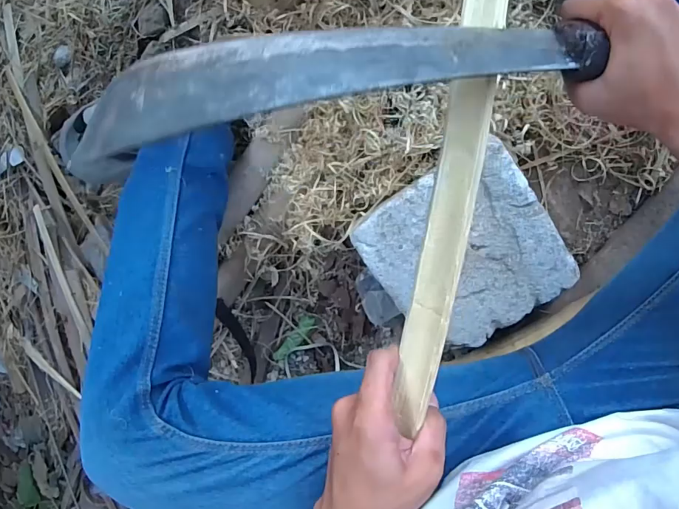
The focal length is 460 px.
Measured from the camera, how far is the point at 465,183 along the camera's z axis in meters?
0.242

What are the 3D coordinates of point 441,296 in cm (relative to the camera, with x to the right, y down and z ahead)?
(5.9, 2.4, 25.8)

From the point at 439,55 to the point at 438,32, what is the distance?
0.016m

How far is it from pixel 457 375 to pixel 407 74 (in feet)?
0.991

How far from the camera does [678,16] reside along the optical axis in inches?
7.50

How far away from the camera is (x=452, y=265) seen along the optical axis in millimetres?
251

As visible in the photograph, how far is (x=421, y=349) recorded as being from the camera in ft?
0.895

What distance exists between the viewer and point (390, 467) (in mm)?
257

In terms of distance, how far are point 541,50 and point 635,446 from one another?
1.008ft

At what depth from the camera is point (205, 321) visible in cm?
44.2

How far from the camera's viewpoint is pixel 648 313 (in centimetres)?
31.6

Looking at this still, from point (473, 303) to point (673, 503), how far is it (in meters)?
0.334

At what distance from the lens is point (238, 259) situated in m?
0.592

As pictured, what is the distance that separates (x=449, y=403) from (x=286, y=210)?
0.988ft

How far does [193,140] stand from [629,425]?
19.97 inches

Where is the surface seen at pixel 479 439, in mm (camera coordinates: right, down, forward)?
(120, 165, 364)

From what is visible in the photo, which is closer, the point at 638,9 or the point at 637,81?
the point at 638,9

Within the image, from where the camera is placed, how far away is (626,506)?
181 millimetres

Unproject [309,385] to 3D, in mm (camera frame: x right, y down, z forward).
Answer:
(-29, 118, 399)
